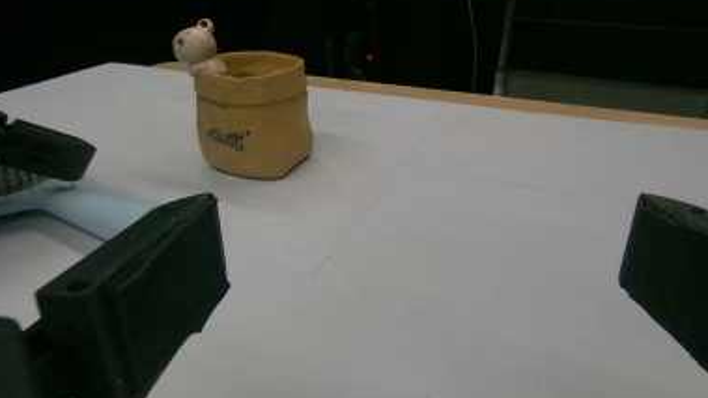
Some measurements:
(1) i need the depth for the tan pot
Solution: 26.5 cm.
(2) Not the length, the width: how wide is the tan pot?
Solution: 7.8 cm.
